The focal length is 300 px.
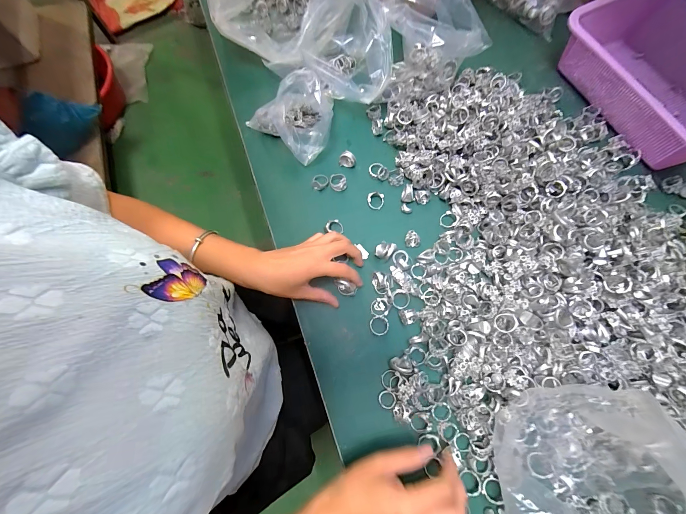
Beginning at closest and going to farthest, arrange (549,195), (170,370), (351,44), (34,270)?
(34,270), (170,370), (549,195), (351,44)

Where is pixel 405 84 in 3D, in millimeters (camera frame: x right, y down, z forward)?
(98, -270, 464)

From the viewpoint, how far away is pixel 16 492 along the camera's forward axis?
0.422 ft

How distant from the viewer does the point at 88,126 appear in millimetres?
1200

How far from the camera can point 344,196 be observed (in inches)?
17.51

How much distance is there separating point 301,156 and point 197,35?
4.682ft

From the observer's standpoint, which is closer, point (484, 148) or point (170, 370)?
point (170, 370)

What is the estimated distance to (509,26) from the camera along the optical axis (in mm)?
545

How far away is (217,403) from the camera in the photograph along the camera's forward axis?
0.684 feet

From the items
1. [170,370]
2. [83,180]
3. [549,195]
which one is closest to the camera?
[170,370]

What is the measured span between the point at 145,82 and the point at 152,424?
1.62 m

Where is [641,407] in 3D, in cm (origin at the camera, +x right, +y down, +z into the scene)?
(31.7, 16.0, 31.5)

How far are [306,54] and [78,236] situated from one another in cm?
38.5

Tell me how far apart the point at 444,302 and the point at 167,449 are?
312mm

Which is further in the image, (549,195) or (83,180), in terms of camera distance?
(549,195)

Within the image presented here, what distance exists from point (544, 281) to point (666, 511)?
26.7 cm

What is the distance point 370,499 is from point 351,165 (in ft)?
1.31

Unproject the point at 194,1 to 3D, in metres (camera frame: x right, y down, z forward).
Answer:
(-0.649, -1.123, 1.300)

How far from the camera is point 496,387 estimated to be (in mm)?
333

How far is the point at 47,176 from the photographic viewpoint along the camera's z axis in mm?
226

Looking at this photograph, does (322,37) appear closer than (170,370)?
No

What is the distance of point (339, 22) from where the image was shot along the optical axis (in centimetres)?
45.4

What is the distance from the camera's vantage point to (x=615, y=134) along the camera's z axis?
468 millimetres
